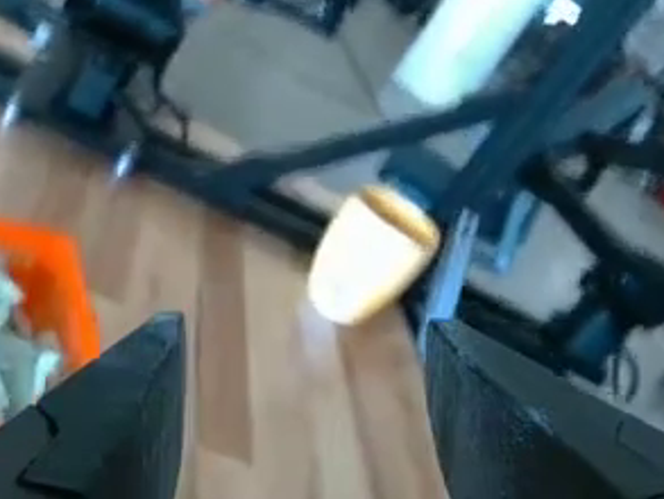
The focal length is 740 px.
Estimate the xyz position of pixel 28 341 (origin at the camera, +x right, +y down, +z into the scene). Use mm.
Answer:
(-155, 47, 360)

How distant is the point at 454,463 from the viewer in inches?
3.85

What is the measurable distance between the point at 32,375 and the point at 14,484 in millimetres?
312

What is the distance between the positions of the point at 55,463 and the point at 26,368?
31.0cm

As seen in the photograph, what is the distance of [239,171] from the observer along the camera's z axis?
70.0 centimetres

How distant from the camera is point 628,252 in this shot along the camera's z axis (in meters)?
0.85

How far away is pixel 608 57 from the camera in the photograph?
2.198 ft

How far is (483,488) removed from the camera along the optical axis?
0.293 feet

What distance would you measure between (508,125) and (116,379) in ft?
2.17

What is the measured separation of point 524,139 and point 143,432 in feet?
2.20

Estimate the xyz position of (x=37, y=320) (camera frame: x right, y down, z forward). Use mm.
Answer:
(-165, 40, 396)

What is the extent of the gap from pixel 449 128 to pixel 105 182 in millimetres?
319

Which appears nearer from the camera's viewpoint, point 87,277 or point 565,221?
point 87,277

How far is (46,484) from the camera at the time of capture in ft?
0.19

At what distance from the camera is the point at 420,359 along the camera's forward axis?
2.270 feet

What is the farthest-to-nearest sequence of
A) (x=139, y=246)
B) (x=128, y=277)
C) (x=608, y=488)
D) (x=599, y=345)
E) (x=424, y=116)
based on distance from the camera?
(x=599, y=345)
(x=424, y=116)
(x=139, y=246)
(x=128, y=277)
(x=608, y=488)

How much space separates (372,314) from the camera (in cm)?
66.5

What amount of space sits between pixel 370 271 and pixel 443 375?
0.53m

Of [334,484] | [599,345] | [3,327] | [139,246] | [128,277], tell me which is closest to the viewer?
[3,327]

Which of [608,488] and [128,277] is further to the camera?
[128,277]

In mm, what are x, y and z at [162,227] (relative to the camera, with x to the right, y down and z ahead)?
(-145, -18, 611)

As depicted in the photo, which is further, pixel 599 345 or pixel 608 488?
pixel 599 345

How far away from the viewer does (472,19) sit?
3.17 meters
